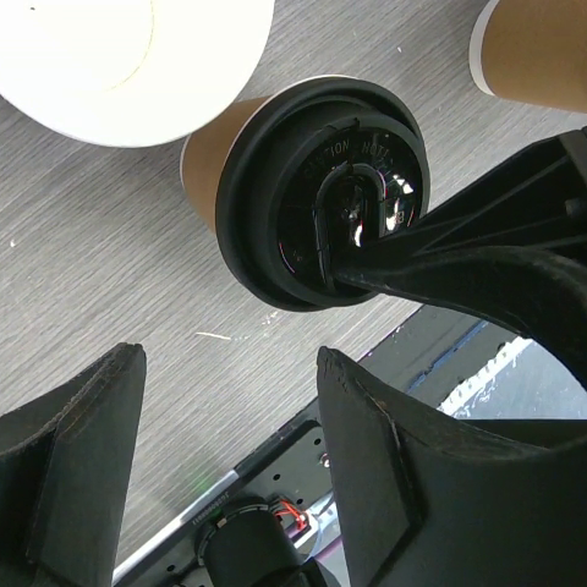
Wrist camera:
grip width for the cup near x=307, y=171	8 cm.
the white dish camera distance	20 cm.
